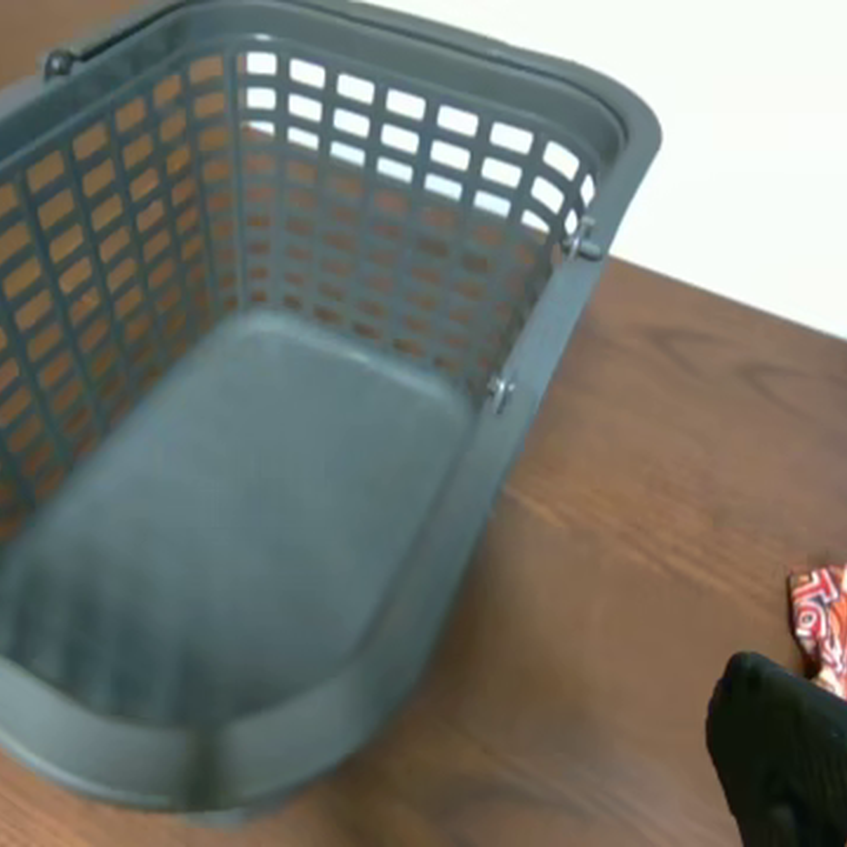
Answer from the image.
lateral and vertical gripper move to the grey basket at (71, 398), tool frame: 0.176 m left and 0.132 m down
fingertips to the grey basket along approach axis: 0.382 m
